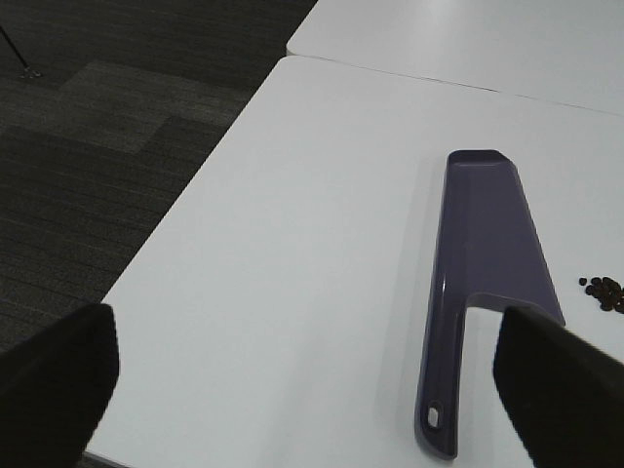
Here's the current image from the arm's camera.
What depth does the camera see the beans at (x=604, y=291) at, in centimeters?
about 43.8 cm
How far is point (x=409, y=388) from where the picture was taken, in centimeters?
about 37.7 cm
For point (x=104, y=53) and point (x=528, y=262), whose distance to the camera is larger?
point (x=104, y=53)
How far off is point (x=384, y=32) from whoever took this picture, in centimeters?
about 72.7 cm
